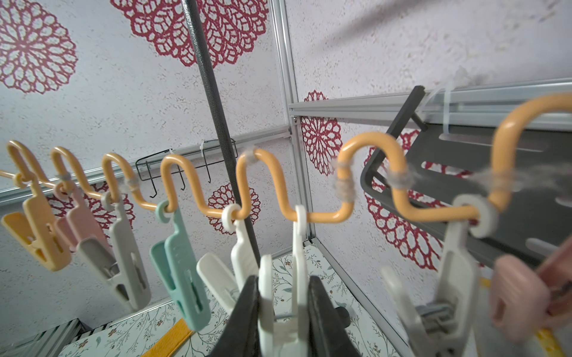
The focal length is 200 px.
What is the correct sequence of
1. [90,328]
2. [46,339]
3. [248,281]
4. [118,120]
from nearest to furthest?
[248,281] < [118,120] < [46,339] < [90,328]

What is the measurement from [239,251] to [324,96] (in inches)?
16.77

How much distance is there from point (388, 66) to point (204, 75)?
0.25 metres

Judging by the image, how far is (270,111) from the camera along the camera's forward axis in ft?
2.00

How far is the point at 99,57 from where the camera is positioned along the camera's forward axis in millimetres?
453

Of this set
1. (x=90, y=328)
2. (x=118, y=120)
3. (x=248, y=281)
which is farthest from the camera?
(x=90, y=328)

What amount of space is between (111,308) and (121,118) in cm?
53.2

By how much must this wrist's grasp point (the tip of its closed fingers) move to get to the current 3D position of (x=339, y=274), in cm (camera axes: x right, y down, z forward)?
(15.8, 21.3, 47.3)

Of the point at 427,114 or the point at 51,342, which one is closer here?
the point at 427,114

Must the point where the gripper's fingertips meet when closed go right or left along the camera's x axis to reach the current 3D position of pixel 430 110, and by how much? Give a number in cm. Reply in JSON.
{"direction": "right", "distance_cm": 15.5}

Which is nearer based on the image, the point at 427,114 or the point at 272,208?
the point at 427,114

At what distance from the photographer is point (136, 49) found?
47.1 centimetres

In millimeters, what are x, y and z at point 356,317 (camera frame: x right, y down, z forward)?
(160, 295, 442)

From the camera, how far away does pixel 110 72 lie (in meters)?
0.47

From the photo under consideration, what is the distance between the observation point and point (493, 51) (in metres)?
0.18

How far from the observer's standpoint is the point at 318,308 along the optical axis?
0.07 metres

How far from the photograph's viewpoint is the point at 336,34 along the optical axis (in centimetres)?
36.9

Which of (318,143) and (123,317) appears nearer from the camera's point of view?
(318,143)

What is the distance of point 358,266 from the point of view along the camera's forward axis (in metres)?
0.51

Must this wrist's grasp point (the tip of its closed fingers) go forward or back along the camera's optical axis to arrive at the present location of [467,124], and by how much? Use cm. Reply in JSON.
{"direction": "forward", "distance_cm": 8.8}

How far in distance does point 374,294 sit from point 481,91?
449 millimetres

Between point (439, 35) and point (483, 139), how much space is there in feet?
0.40

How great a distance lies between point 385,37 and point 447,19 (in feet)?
0.27

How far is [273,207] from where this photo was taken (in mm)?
697

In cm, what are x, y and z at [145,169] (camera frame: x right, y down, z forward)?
(-35.6, -1.4, 51.4)

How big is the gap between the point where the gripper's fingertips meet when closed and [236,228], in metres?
0.04

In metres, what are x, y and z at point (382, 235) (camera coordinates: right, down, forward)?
(0.195, 0.112, 0.394)
